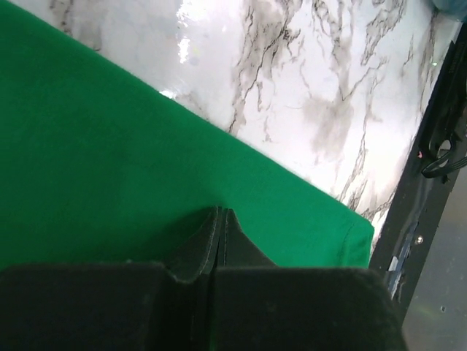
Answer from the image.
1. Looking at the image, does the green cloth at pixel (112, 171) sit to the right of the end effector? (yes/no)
No
